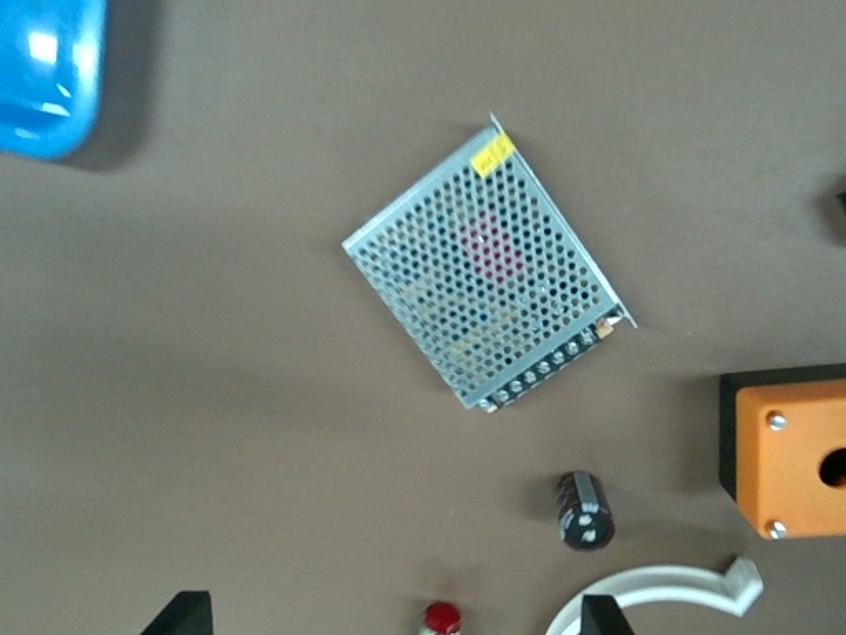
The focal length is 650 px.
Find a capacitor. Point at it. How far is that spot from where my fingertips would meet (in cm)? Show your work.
Where the fingertips would meet: pixel (396, 631), depth ~ 16.4 cm
Capacitor: pixel (584, 514), depth ~ 34.4 cm
Ahead = object depth - fingertip depth = 34.4 - 16.4 = 18.0 cm
Right of the fingertips ~ 9.0 cm
Down from the fingertips ~ 0.5 cm
Distance = sqrt(ahead**2 + right**2 + down**2) = sqrt(18.0**2 + 9.0**2 + 0.5**2) = 20.1 cm
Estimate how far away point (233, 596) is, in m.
0.44
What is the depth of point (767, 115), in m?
0.33
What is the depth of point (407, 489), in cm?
40.4
